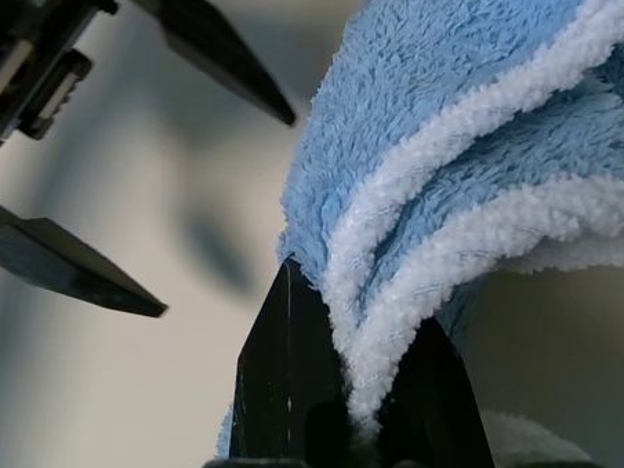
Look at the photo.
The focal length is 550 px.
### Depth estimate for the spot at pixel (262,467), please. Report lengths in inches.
2.5 in, roughly.

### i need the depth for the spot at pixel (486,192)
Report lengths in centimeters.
The camera is 8.3 cm from the spot at pixel (486,192).

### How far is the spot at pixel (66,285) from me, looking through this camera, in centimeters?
It's roughly 15.5 cm from the lens.

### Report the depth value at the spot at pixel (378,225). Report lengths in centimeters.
The camera is 8.7 cm from the spot at pixel (378,225).

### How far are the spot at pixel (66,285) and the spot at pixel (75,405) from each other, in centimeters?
My estimate is 12.1 cm.

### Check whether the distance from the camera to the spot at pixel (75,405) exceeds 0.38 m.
no

